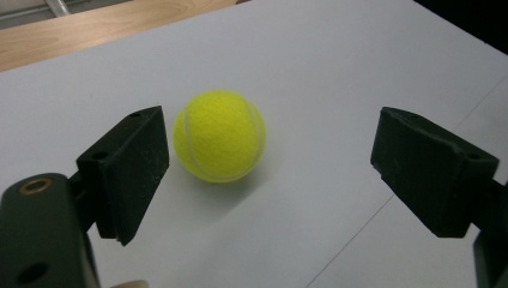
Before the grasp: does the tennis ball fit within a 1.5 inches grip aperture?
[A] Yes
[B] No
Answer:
[B] No
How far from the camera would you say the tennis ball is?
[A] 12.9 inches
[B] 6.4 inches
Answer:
[B] 6.4 inches
